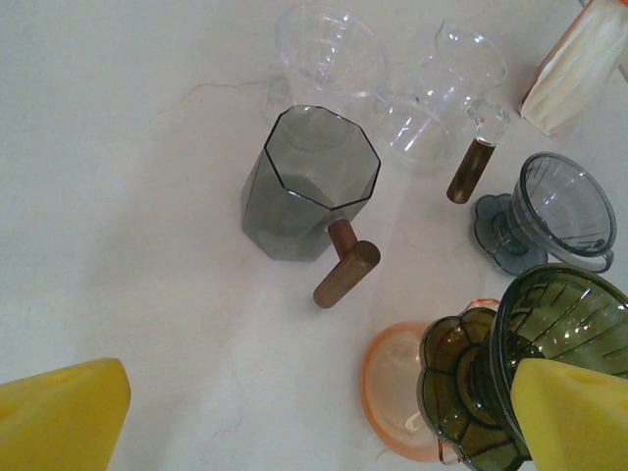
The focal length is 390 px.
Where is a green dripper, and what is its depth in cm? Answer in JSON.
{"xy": [536, 334], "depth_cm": 22.0}
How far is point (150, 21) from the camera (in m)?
0.384
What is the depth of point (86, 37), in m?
0.354
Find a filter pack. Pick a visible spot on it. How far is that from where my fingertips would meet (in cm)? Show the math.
Where the fingertips would meet: at (320, 378), depth ≈ 9.4 cm
Filter pack: at (574, 69), depth ≈ 46.1 cm
Ahead = object depth − fingertip depth = 46.1 − 9.4 = 36.7 cm
Right of the fingertips ≈ 31.3 cm
Down from the fingertips ≈ -23.5 cm
Straight-line distance = √(ahead² + right² + down²) = √(36.7² + 31.3² + (-23.5)²) = 53.7 cm
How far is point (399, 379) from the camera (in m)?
0.312
